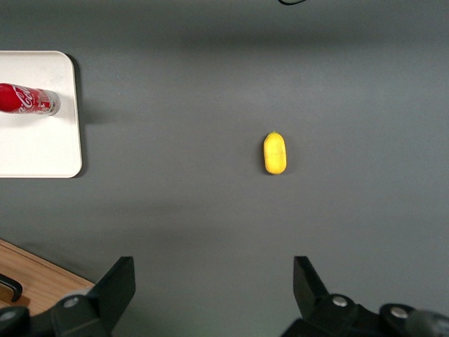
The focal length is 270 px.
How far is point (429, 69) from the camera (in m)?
0.560
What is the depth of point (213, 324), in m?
0.653
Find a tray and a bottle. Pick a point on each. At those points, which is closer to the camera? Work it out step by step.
Tray: pixel (42, 147), depth: about 58.5 cm
Bottle: pixel (28, 100), depth: about 48.0 cm
Comparison: 48.0 < 58.5
Closer to the camera: bottle
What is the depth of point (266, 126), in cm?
57.8
